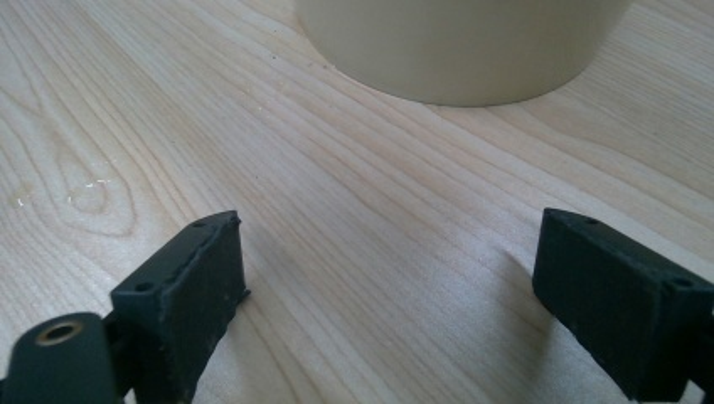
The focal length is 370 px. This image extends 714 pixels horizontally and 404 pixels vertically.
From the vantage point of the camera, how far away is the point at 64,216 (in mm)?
112

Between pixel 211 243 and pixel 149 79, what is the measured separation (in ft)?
0.340

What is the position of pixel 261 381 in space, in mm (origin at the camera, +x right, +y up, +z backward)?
(-23, -44, -90)

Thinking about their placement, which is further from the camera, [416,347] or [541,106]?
[541,106]

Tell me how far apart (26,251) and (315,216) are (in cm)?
8.5

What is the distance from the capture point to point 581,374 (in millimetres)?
91

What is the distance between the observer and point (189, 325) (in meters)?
0.061

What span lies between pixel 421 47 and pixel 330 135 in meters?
0.041

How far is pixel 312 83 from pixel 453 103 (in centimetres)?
5.3

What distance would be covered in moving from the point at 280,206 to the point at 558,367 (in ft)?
0.288

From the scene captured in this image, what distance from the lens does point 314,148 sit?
125 mm

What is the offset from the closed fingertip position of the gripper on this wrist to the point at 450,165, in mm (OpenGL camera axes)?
(22, 18, -9)

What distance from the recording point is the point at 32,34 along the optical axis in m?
0.154

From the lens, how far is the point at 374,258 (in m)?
0.106

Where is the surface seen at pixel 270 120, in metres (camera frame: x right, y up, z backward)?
(-0.031, 0.029, -0.131)

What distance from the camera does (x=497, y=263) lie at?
105 mm

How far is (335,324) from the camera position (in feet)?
0.317

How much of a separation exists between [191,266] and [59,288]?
68 millimetres

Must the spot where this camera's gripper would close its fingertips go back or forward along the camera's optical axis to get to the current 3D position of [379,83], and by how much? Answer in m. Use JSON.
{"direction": "forward", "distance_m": 0.023}

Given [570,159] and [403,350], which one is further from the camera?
[570,159]

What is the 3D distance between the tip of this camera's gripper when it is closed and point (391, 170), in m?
0.019

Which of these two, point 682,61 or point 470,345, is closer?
point 470,345

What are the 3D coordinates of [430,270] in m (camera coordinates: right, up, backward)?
(0.021, -0.019, -0.104)

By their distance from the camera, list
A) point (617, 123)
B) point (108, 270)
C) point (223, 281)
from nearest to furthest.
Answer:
point (223, 281) → point (108, 270) → point (617, 123)

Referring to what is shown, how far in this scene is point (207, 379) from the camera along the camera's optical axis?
0.090 metres

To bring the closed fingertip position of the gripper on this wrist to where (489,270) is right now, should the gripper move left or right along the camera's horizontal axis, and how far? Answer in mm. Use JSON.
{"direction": "right", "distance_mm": 29}

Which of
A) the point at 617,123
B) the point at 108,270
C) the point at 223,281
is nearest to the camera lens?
the point at 223,281
